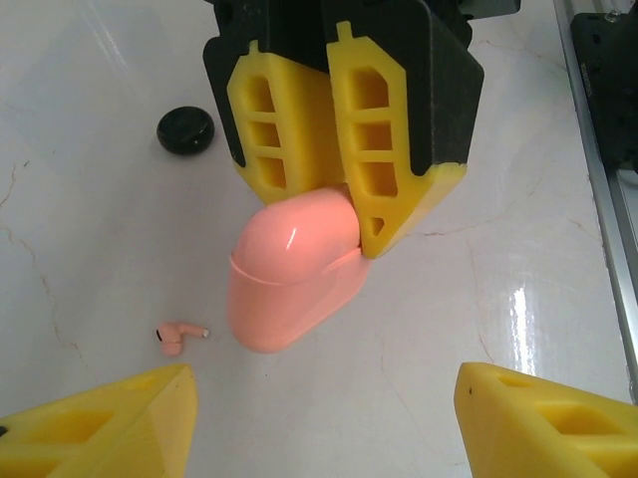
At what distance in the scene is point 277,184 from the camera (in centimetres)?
12.7

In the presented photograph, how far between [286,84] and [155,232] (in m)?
0.232

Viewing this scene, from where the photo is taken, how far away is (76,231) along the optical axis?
0.309 meters

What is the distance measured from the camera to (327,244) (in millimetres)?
100

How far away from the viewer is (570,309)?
254 mm

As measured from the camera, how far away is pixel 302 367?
24.6cm

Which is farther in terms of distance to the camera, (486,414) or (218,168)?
(218,168)

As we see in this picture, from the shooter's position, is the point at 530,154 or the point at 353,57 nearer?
the point at 353,57

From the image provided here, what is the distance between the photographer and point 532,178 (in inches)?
12.14

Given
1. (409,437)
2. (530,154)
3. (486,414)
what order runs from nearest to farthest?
(486,414) → (409,437) → (530,154)

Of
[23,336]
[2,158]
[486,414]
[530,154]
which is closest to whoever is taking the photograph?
[486,414]

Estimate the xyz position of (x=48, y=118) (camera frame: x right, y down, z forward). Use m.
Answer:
(-0.266, -0.117, 0.380)

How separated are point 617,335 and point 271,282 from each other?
256 millimetres

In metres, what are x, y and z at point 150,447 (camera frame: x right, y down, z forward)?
(-0.031, 0.038, 0.070)

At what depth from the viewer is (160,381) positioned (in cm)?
8.0

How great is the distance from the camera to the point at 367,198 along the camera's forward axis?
4.28 inches

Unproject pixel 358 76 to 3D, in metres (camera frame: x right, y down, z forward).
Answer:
(0.009, -0.039, 0.095)

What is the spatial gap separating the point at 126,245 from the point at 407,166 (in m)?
0.266

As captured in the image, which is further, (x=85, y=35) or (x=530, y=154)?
(x=85, y=35)

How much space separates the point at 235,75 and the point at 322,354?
0.185 metres

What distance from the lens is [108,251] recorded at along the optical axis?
29.8cm

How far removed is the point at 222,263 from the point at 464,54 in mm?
227

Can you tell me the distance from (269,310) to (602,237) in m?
0.286
